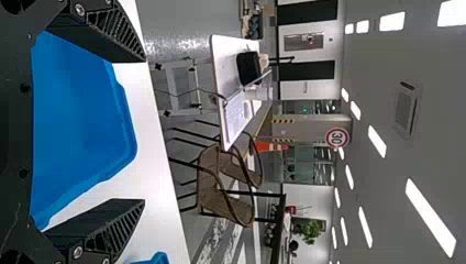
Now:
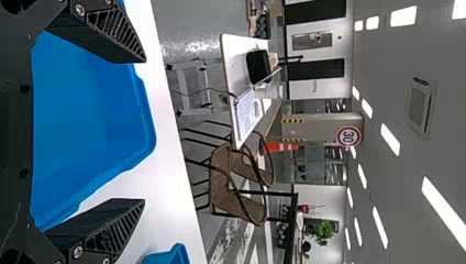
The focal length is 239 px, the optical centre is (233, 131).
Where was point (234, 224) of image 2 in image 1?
[222, 224]
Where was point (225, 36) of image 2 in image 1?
[216, 38]
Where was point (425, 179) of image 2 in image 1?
[409, 181]
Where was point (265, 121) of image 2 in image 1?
[255, 122]
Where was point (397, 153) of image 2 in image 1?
[383, 154]
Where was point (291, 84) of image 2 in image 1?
[282, 84]
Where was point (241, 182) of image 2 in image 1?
[229, 182]
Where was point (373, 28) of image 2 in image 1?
[363, 31]
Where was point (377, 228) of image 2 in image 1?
[362, 227]
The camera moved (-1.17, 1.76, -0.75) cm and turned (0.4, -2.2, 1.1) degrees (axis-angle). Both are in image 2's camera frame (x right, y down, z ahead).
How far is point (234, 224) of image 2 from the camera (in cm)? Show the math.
In image 1: (222, 224)
Lens distortion: small
With the camera's turn undone = (222, 224) rotated by (-0.4, 2.2, -1.1) degrees = (233, 226)
Shift in y = 226 - 224 = 2 px, too small to triangulate
Estimated depth: about 342.8 cm
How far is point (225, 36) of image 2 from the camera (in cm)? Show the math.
In image 1: (216, 38)
Lens distortion: small
With the camera's turn undone = (216, 38) rotated by (-0.4, 2.2, -1.1) degrees = (223, 40)
Shift in y = 40 - 36 = 4 px, too small to triangulate
Estimated depth: about 116.0 cm
